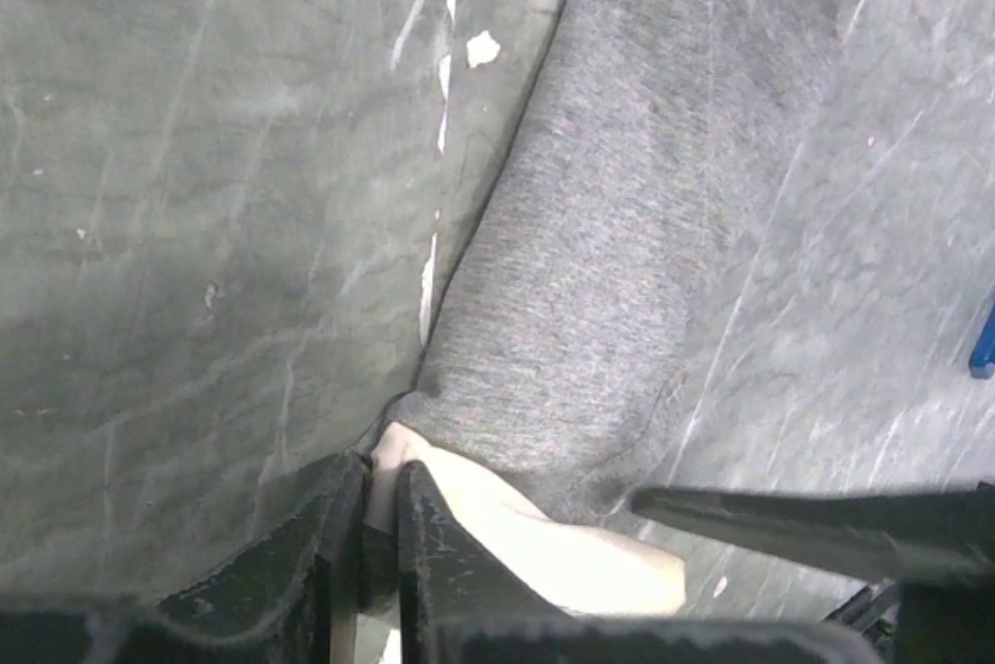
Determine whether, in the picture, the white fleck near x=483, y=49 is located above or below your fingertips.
Above.
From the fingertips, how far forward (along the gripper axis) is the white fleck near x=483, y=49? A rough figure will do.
Approximately 6 cm.
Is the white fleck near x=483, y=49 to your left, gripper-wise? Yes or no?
No.
